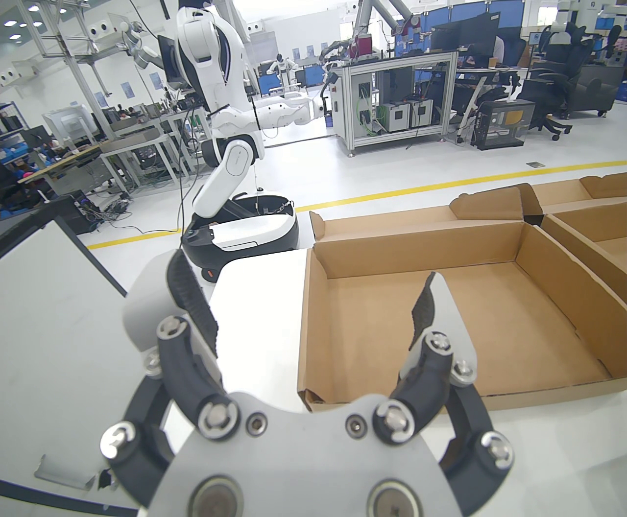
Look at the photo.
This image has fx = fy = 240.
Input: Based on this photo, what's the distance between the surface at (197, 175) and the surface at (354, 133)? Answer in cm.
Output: 224.6 cm.
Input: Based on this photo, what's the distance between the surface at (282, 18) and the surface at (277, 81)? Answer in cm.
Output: 108.1 cm.
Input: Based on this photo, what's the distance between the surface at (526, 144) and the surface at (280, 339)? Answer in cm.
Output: 355.9 cm.
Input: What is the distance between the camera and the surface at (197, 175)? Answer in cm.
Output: 332.8 cm.
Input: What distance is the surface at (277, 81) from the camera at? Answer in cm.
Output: 412.7 cm.
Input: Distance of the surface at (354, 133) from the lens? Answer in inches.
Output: 112.8 in.
